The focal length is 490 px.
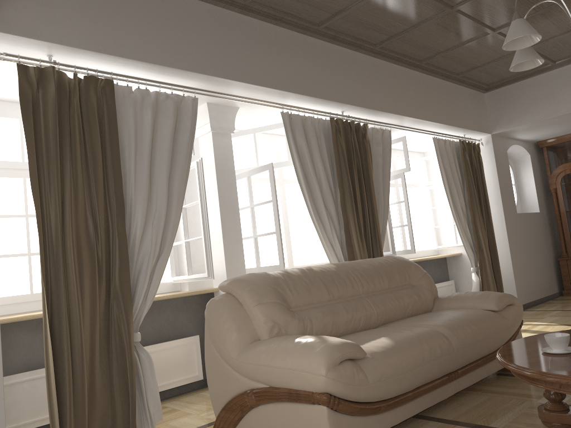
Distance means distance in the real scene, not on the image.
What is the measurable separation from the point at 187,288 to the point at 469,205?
144 inches

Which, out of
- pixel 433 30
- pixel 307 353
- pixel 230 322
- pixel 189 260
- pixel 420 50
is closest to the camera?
pixel 307 353

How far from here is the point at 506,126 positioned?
6342 millimetres

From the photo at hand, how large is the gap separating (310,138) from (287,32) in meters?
0.91

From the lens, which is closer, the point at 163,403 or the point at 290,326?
the point at 290,326

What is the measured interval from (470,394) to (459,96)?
13.2 feet

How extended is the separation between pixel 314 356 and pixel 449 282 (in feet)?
16.4

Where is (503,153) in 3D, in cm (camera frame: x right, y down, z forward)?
(293, -81, 665)

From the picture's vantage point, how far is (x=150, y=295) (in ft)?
10.2

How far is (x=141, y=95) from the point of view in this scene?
10.8 feet

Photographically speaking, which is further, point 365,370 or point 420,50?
point 420,50

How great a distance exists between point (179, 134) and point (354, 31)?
195cm

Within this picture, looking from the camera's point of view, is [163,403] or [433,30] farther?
[433,30]

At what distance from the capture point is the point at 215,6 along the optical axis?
3.61 metres

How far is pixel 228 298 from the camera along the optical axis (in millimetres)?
2878

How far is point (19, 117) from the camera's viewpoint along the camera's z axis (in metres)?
3.53

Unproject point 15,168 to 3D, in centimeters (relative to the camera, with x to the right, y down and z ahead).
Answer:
(-189, -32, 346)

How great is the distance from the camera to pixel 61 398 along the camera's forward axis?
2.64m

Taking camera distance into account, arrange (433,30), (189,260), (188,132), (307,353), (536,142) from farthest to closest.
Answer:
1. (536,142)
2. (433,30)
3. (189,260)
4. (188,132)
5. (307,353)

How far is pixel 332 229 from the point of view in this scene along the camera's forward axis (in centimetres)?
435

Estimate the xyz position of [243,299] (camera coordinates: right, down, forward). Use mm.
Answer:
(-237, 481, 2781)

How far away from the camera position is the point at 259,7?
12.3 feet

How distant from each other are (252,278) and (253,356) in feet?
1.78
